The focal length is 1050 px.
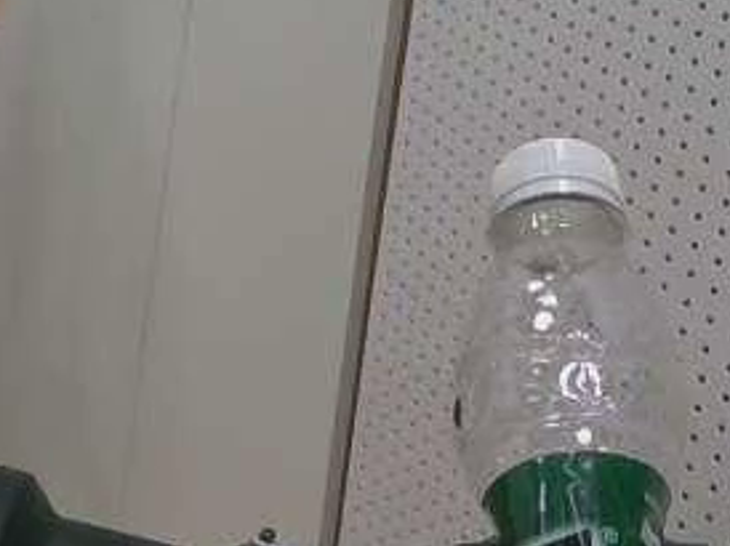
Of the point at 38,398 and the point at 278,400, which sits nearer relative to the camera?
the point at 278,400

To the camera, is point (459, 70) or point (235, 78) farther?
point (235, 78)

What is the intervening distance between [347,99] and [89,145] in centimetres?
56.7

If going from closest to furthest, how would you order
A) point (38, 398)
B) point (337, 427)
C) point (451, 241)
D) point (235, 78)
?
point (451, 241) → point (337, 427) → point (235, 78) → point (38, 398)

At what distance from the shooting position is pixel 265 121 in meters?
1.036

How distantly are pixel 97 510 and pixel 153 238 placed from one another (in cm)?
31.8

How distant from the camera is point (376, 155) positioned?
88.5 centimetres

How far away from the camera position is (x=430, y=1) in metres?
0.789

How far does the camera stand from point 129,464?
1180 mm

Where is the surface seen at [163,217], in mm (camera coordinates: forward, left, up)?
(1188, 214, 59)

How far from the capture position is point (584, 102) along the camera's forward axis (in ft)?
2.099

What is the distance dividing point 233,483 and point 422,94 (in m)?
0.425

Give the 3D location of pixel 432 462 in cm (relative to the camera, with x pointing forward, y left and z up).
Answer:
(71.4, -4.8, -13.1)

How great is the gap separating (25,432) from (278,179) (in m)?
0.650

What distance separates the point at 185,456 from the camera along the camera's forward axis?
1.077 meters

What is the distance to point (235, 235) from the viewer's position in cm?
105.3

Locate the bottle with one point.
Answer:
[563, 376]

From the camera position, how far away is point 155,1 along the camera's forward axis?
4.188ft
